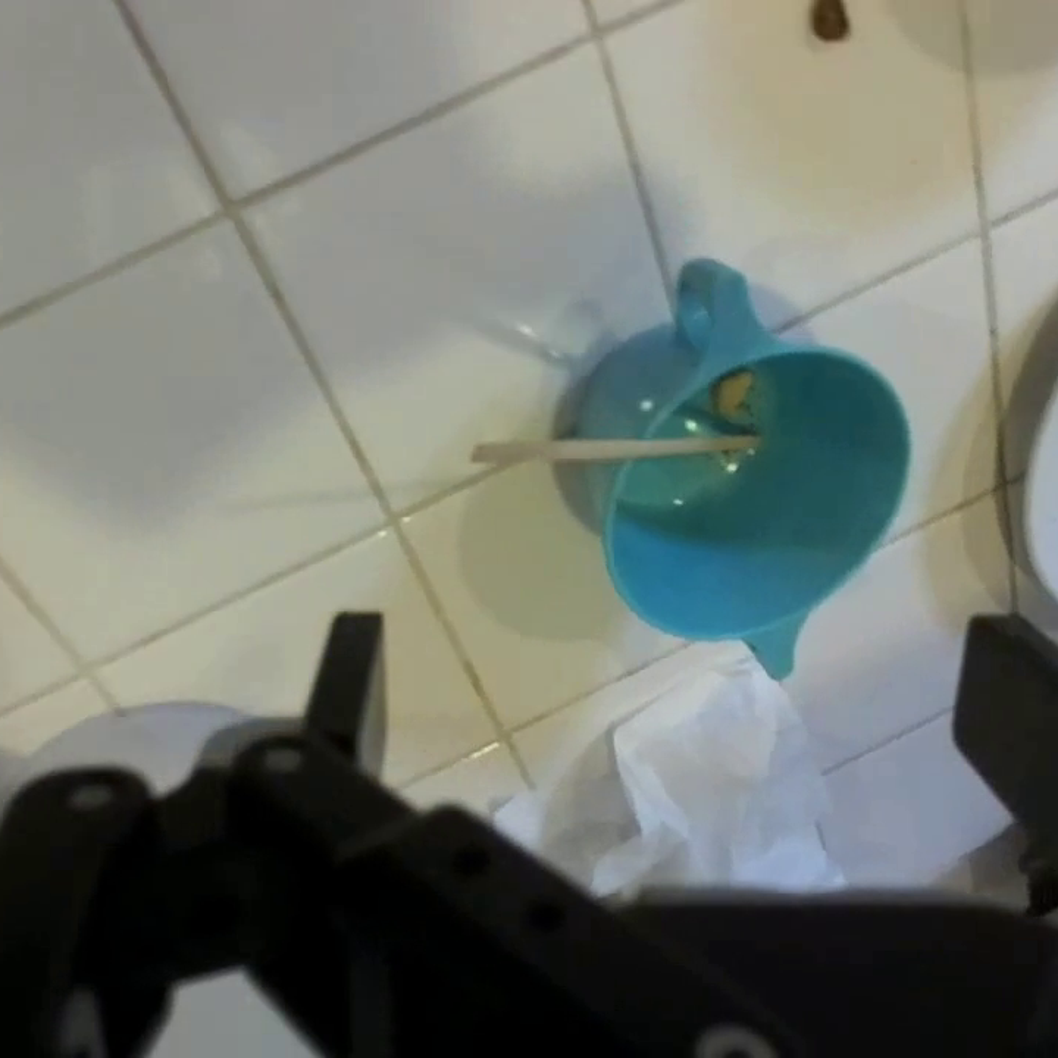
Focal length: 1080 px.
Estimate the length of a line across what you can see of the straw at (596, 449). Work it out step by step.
Real span: about 9.8 cm
Edge pixels: (472, 453), (754, 446)
Apparent span = sqrt((754 - 472)^2 + (453 - 446)^2) = 282 px
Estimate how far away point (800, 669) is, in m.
0.448
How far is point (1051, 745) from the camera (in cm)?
13.6
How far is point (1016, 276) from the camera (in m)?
0.377
